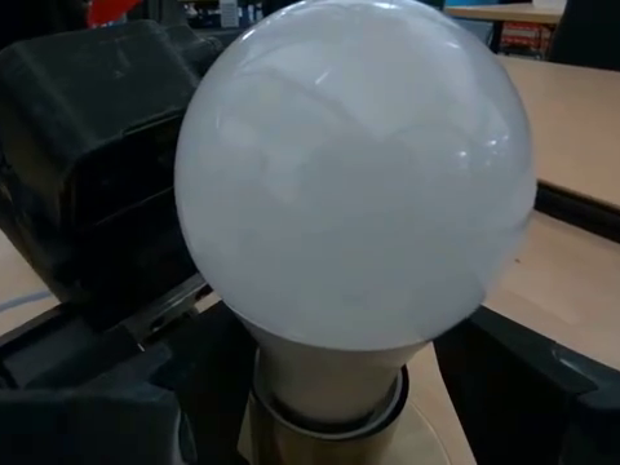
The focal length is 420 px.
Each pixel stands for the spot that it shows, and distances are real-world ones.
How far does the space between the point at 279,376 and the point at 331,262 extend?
0.120ft

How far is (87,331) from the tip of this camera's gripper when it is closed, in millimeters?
80

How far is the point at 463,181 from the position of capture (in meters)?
0.062

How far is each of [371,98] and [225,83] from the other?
0.076ft

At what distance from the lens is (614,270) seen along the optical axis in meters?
0.313

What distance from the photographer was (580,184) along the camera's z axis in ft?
1.455

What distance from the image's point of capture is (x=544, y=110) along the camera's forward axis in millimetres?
692

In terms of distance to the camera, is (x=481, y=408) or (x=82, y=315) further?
(x=82, y=315)

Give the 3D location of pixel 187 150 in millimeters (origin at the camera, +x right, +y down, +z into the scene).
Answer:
(-20, -13, 69)

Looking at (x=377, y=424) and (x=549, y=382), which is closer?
(x=549, y=382)

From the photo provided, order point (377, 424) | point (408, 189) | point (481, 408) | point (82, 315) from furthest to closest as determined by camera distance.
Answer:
point (82, 315)
point (377, 424)
point (481, 408)
point (408, 189)

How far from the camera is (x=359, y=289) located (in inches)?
2.53

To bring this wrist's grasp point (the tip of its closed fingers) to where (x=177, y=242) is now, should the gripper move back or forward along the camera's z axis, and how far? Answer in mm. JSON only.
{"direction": "forward", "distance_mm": 44}

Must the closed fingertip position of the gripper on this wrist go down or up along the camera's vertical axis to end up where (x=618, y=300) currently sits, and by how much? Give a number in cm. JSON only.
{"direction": "down", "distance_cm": 2.6}

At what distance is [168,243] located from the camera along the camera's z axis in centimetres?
15.0

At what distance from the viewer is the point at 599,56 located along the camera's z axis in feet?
3.478

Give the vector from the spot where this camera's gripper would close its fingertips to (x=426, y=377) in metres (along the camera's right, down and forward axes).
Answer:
(0.054, 0.059, 0.119)

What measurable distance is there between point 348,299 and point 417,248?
0.013 metres

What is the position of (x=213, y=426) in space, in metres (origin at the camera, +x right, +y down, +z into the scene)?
(-0.017, 0.034, 0.073)

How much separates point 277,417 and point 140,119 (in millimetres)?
81

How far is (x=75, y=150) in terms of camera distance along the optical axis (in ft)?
0.315

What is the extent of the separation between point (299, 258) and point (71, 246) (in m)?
0.093

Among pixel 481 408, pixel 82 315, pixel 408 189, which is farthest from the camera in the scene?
pixel 82 315

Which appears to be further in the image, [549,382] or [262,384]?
[262,384]

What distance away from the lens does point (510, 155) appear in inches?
2.55

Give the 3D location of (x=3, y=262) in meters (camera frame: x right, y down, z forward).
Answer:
(-0.232, 0.023, 0.314)

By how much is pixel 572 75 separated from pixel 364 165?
112.1 cm
